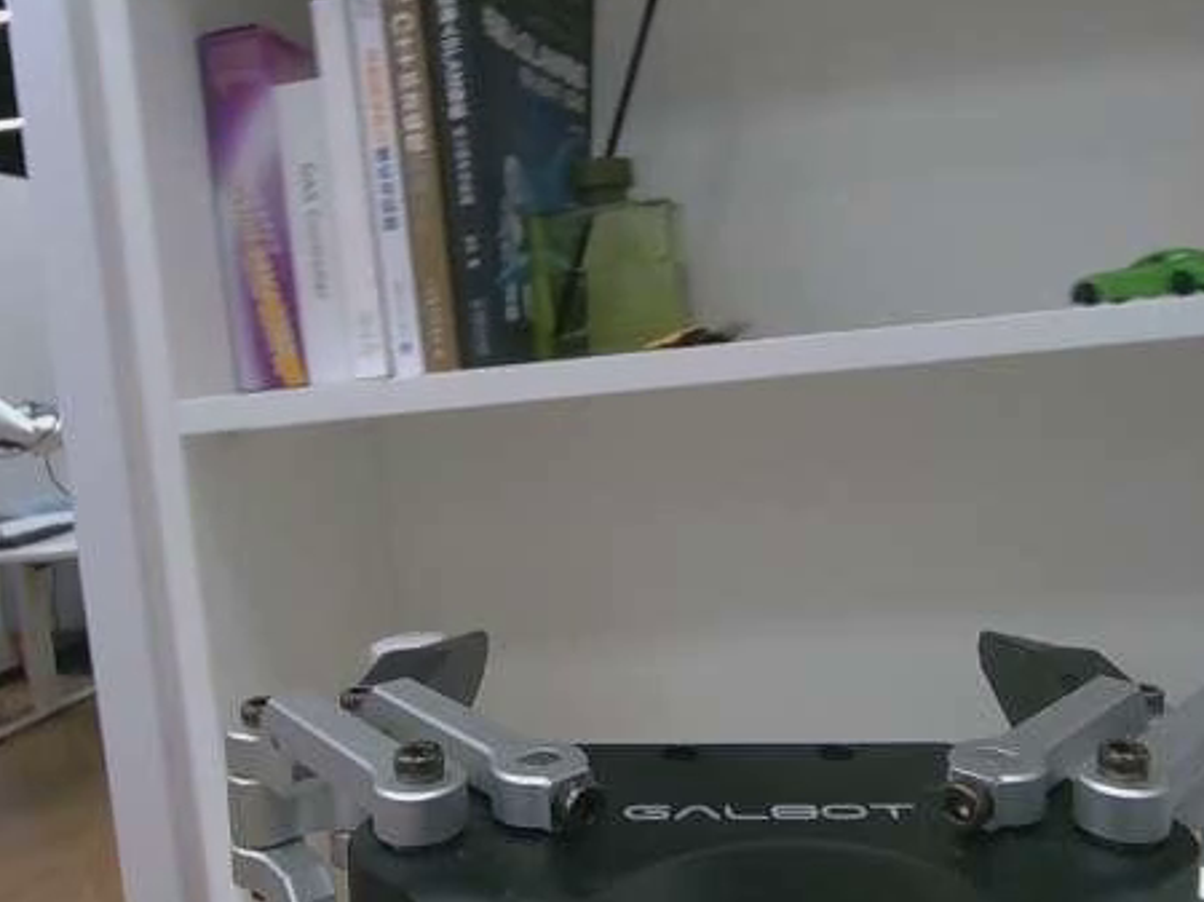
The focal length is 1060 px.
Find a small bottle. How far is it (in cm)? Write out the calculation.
Position in the image: (608, 268)
Endpoints: (531, 261), (680, 251)
Size in pixels = √((680 − 531)² + (261 − 251)²) = 149 px
True size ≈ 8.9 cm
Distance = focal length × true size / size in pixels = 1060 × 8.9 / 149 = 63.3 cm
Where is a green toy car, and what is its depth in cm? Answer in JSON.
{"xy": [1178, 274], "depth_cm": 51.0}
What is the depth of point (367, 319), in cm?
57.7
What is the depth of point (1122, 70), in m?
0.689
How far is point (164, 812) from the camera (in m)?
0.823
